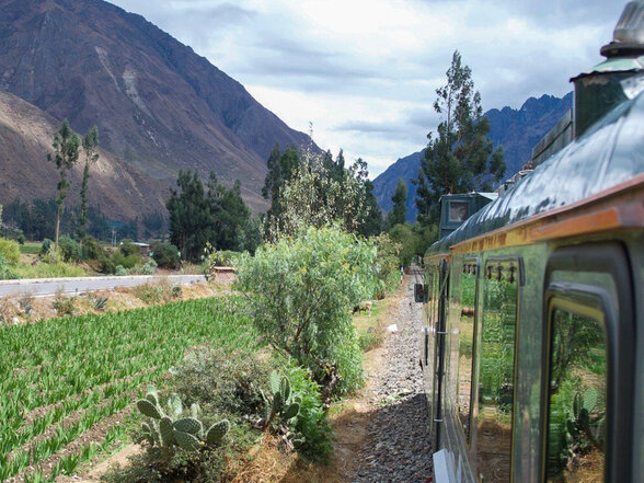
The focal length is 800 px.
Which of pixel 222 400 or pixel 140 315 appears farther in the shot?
pixel 140 315

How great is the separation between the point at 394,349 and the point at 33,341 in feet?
29.2

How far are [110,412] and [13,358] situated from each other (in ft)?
14.3

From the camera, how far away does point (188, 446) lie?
797 centimetres

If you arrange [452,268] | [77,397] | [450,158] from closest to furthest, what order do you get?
[452,268]
[77,397]
[450,158]

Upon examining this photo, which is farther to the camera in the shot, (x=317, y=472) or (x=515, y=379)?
(x=317, y=472)

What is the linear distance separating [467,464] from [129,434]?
6556 millimetres

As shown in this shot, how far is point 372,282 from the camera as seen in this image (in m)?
14.7

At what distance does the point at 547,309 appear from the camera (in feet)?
8.45

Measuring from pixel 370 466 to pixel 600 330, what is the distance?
8594mm

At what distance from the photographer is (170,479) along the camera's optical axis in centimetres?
823

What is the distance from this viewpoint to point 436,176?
160 feet

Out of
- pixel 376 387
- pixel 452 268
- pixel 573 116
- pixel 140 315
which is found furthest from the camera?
pixel 140 315

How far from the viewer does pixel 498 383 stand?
3.68 metres

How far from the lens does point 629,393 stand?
171 centimetres

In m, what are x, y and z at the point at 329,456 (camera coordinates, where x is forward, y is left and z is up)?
(9.75, -0.08, -2.60)

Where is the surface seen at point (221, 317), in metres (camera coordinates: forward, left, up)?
(23.87, 3.02, -2.27)

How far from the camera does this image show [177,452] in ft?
26.3

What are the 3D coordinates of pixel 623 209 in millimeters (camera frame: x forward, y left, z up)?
(1738, -633, 67)

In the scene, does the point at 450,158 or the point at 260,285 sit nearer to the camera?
the point at 260,285

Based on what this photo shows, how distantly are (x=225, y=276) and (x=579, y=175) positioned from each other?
143 feet

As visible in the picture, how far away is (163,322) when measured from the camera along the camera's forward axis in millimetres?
21676

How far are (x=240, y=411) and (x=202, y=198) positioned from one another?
2250 inches
